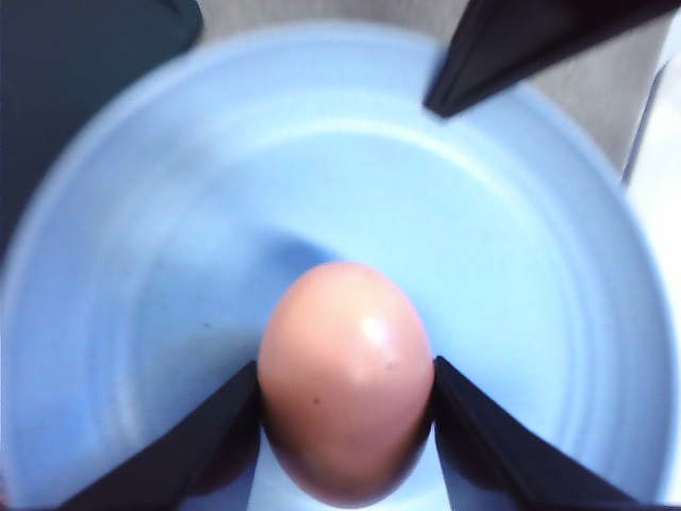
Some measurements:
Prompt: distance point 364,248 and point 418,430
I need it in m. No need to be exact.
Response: 0.08 m

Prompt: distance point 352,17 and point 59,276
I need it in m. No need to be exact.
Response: 0.24 m

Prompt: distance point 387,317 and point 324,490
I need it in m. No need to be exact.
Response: 0.04 m

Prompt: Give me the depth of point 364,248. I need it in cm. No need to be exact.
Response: 18 cm

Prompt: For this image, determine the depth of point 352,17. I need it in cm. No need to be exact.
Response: 30 cm

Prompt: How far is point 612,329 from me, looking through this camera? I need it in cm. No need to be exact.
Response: 18 cm

